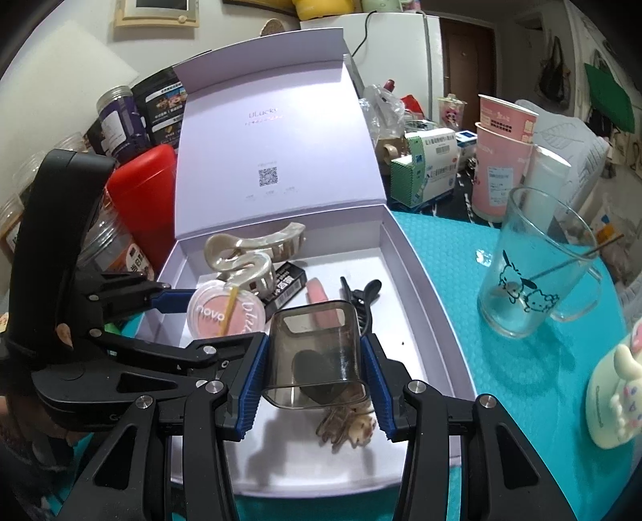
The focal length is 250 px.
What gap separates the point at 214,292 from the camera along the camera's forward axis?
162 mm

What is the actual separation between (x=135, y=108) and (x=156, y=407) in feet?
1.200

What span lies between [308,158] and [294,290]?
0.433 ft

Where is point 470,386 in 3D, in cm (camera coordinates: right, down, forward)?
(8.1, 6.0, 10.2)

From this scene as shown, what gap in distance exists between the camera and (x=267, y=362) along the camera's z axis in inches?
4.01

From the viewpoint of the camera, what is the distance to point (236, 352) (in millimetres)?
128

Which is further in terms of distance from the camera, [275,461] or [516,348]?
[516,348]

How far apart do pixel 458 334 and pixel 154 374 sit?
0.698ft

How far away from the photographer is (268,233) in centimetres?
23.9

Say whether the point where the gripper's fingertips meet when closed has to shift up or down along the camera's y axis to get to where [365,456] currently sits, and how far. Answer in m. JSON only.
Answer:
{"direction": "down", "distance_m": 0.083}

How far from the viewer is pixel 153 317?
176mm

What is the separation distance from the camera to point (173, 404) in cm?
6.7

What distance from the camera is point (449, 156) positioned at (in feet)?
0.954

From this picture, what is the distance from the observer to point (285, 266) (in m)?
0.231

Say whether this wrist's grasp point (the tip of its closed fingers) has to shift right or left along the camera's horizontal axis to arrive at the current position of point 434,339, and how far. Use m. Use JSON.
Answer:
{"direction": "right", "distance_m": 0.078}

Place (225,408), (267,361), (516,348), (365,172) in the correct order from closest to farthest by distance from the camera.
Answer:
(225,408)
(267,361)
(516,348)
(365,172)

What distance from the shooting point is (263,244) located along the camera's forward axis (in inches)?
8.04

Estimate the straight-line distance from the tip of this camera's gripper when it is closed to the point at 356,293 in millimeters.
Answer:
78

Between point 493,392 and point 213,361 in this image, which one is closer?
point 213,361

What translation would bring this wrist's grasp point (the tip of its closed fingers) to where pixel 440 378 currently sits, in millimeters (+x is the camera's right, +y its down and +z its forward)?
(81, 33, 7)

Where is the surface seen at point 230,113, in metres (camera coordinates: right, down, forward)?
(-0.103, -0.192, 0.238)

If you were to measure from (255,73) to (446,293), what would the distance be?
13.89 inches

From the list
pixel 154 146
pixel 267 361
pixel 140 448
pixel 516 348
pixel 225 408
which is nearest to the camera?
pixel 140 448

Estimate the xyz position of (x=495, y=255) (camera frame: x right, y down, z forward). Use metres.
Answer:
(0.143, -0.014, 0.159)

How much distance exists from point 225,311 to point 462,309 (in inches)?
7.81

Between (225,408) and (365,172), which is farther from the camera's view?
(365,172)

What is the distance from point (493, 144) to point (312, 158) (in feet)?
0.743
